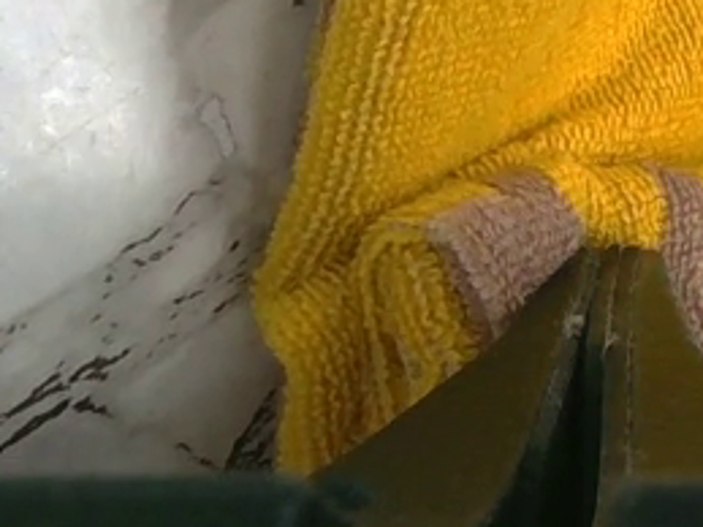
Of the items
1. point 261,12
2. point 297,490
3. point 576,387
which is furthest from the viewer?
point 261,12

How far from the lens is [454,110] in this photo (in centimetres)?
13.1

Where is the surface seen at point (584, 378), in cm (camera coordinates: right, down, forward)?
(2.0, 1.0, 10.1)

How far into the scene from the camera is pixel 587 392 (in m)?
0.099

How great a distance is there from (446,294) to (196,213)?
0.092 ft

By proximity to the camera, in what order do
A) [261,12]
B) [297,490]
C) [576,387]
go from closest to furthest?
[297,490] < [576,387] < [261,12]

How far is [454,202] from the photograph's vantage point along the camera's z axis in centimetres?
13.2

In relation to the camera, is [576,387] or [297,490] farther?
[576,387]

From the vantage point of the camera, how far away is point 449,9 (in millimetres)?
120

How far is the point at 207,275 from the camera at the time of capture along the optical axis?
13.6cm

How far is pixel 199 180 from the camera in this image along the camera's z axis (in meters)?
0.132

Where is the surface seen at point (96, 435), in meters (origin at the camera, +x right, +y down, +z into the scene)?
(-0.024, 0.017, 0.131)

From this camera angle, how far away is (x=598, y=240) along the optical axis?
140 mm

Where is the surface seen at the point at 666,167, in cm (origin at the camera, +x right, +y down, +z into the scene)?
(4.1, -1.2, 15.1)

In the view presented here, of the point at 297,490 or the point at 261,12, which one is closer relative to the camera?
the point at 297,490

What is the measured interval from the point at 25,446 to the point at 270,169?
0.037 meters

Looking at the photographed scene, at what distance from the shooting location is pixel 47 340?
126 millimetres

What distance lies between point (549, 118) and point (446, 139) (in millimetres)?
21

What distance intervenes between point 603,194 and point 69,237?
5.9 centimetres

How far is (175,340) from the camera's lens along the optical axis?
0.442ft

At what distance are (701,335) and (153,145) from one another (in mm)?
69
